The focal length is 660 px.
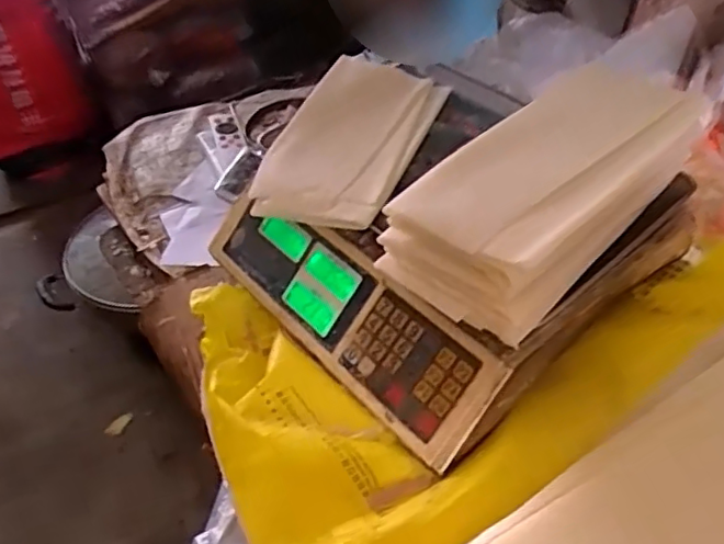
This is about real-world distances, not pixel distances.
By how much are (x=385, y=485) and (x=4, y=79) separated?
141.8 centimetres

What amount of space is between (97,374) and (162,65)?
2.617ft

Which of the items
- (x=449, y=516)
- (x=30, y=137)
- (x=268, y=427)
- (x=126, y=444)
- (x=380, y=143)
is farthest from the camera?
(x=30, y=137)

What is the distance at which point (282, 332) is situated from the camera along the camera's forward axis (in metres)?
0.597

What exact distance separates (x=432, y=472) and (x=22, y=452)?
0.927m

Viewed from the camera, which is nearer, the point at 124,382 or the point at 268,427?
the point at 268,427

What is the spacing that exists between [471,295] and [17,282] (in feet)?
4.046

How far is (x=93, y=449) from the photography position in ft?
3.709

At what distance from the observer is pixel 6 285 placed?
1.387 m

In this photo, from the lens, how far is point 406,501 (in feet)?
1.577

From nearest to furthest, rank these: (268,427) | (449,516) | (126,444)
(449,516) < (268,427) < (126,444)

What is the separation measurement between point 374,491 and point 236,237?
287mm

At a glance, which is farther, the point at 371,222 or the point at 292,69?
the point at 292,69

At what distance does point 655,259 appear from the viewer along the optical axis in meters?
0.559

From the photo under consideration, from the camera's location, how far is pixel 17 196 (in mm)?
1630

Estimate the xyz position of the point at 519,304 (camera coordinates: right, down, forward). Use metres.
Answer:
(0.102, 0.021, 0.425)

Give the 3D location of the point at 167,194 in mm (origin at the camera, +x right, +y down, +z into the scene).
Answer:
(-247, -98, 832)

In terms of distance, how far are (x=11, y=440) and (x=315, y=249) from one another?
862mm

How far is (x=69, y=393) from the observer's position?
46.16 inches

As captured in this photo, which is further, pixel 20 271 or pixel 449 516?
pixel 20 271

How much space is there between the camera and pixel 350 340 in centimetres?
54.9

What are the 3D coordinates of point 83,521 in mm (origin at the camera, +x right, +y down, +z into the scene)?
(-454, 408, 1073)

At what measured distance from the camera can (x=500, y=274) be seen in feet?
1.351
